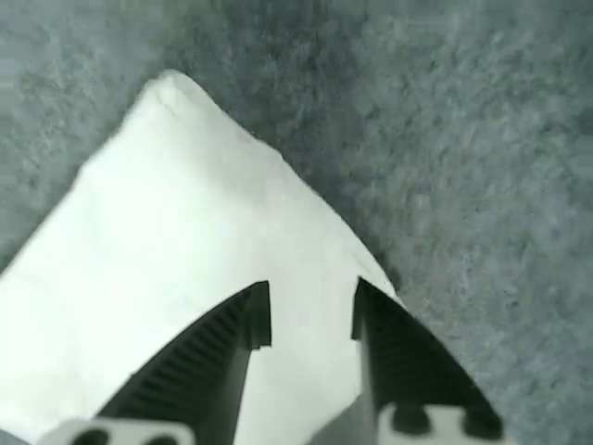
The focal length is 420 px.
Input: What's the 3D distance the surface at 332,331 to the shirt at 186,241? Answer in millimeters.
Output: About 80 mm apart.
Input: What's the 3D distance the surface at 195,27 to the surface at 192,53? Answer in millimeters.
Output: About 10 mm apart.
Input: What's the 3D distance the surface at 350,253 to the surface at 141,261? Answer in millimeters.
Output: About 96 mm apart.
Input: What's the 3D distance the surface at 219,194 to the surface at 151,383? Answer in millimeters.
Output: About 109 mm apart.
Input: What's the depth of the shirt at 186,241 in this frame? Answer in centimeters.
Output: Depth: 19.1 cm.
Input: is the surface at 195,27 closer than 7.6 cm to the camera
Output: Nope
